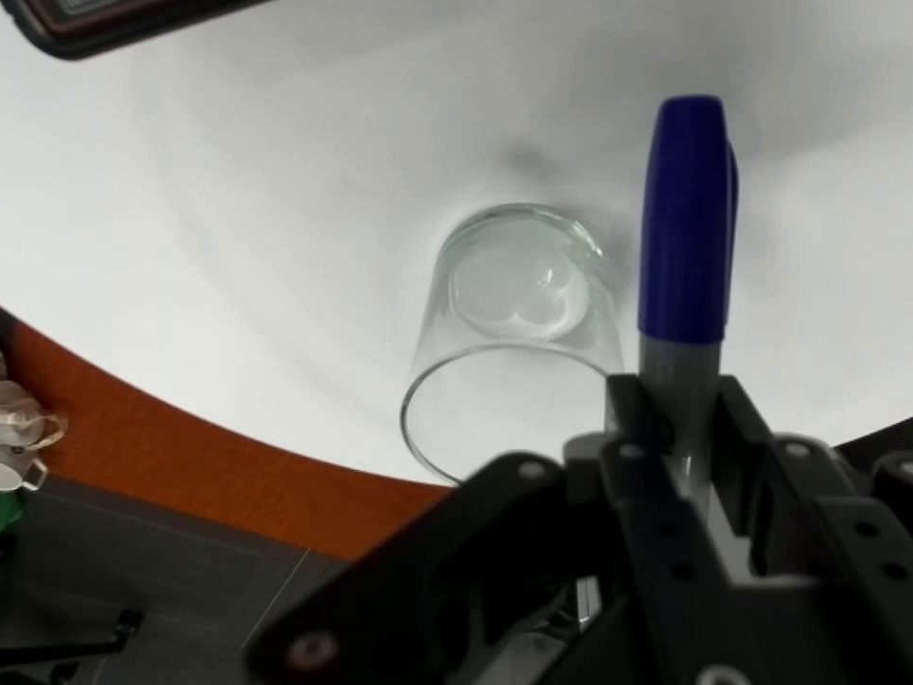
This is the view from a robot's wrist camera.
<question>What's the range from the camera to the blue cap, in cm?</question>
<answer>About 13.3 centimetres.</answer>
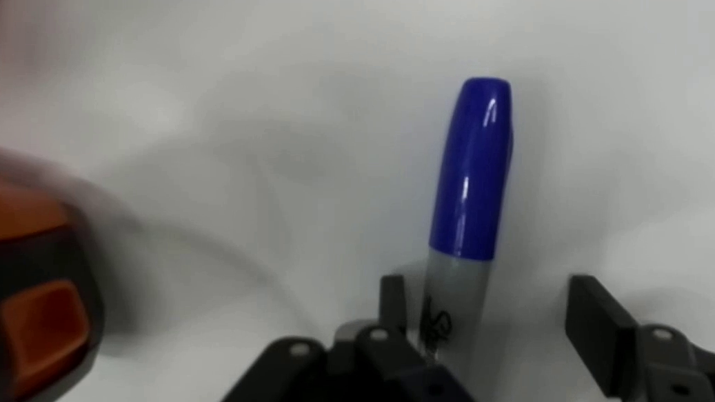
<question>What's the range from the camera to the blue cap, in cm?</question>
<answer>About 13.4 centimetres.</answer>
